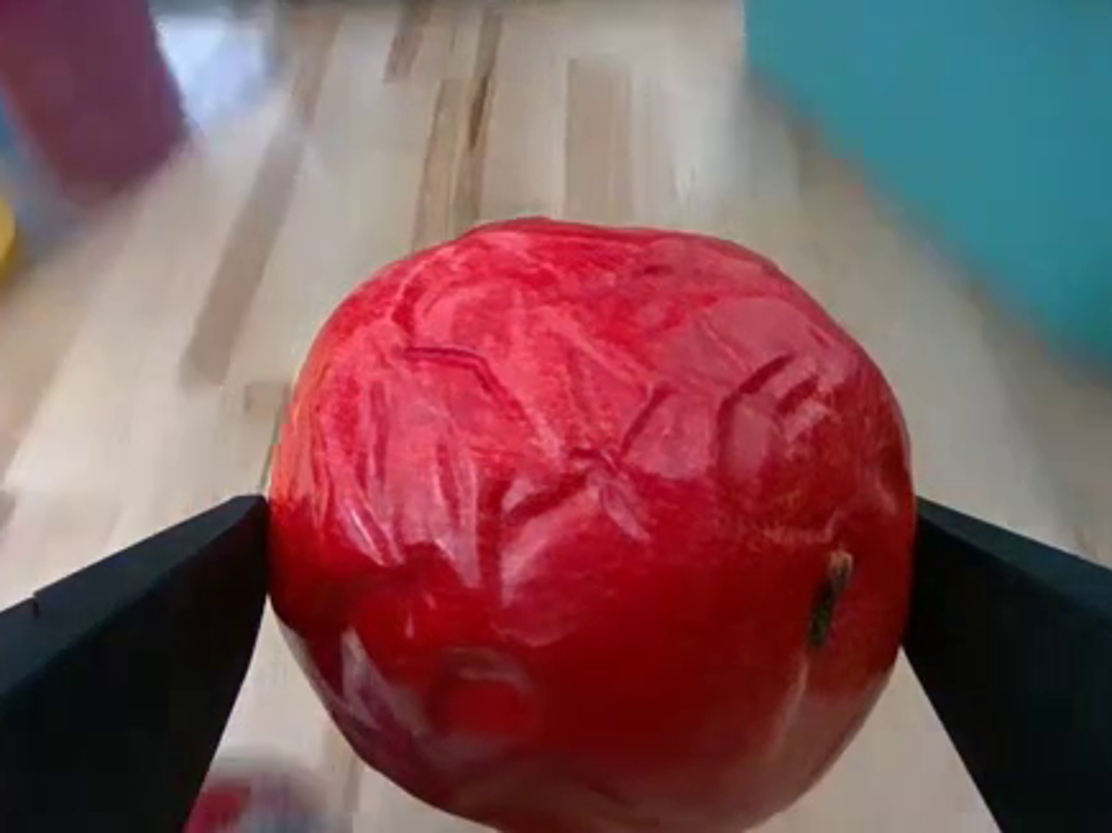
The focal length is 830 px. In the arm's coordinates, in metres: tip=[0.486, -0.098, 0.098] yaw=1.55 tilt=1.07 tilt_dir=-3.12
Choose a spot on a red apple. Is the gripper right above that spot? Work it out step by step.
Red apple: at (589, 527)
Going straight down, the gripper lands at: (579, 525)
Offset right in the image: about -0.001 m
Offset up in the image: about -0.018 m
Image right, in the arm's axes = (cos(yaw), sin(yaw)) = (cos(1.55), sin(1.55)) = (0.021, 1.000)
Image up, in the arm's axes = (-sin(yaw), cos(yaw)) = (-1.000, 0.021)
Move = offset right * image right + offset up * image up = -0.001 * (0.021, 1.000) + (-0.018) * (-1.000, 0.021) = (0.018, -0.001) m
Target = tip + move = (0.486, -0.098) + (0.018, -0.001) = (0.504, -0.099) m
Length of the move = sqrt(0.018^2 + (-0.001)^2) = 0.018 m
Lined up (within 0.02 m)? 0.018 < 0.02, so yes
